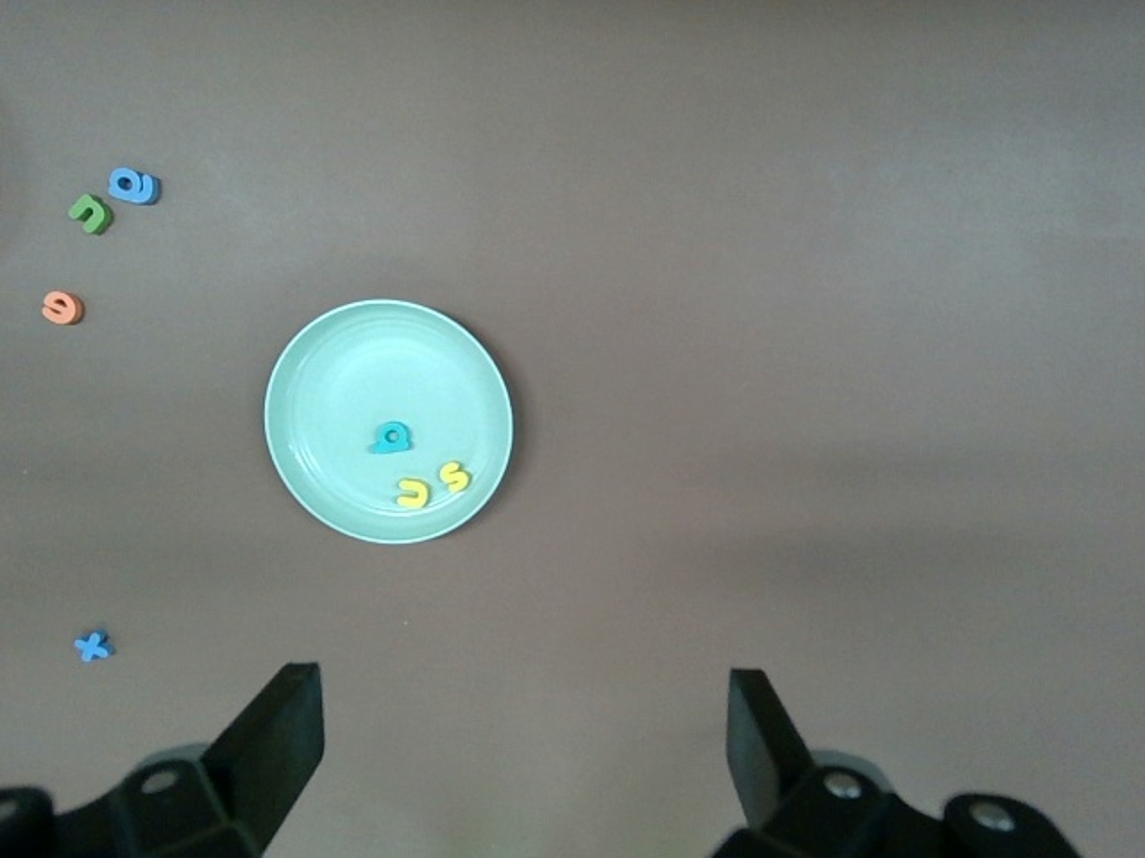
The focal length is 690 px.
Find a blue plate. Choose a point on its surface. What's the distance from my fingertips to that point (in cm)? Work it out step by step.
Where the fingertips would meet: at (531, 683), depth ≈ 16.4 cm
Blue plate: at (387, 401), depth ≈ 57.0 cm
Forward = object depth - fingertip depth = 57.0 - 16.4 = 40.6 cm
Right of the fingertips ≈ -14.5 cm
Down from the fingertips ≈ -8.5 cm
Distance = √(forward² + right² + down²) = √(40.6² + (-14.5)² + (-8.5)²) = 43.9 cm
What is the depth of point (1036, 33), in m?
0.523
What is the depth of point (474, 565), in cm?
60.2
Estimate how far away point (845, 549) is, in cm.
59.9
